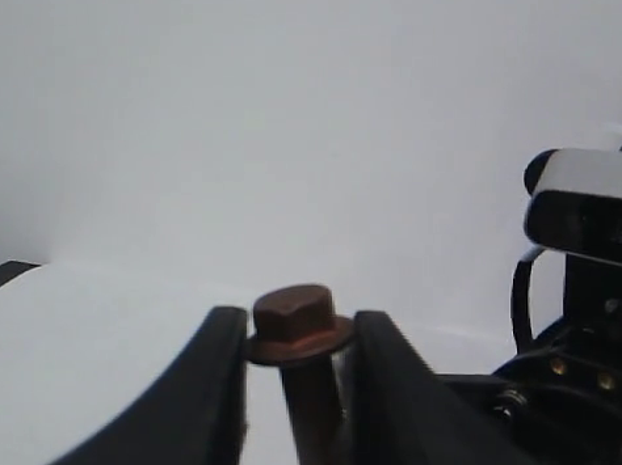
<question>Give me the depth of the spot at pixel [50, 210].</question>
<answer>761mm</answer>
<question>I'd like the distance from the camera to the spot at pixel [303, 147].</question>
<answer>663mm</answer>
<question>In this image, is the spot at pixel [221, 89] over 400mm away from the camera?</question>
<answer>Yes</answer>
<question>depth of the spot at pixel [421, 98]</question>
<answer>615mm</answer>
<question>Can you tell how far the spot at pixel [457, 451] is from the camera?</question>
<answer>76mm</answer>
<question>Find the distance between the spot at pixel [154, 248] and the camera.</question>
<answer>747mm</answer>
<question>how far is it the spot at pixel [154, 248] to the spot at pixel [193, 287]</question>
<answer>64mm</answer>
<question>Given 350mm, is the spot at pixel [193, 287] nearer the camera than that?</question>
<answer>No</answer>
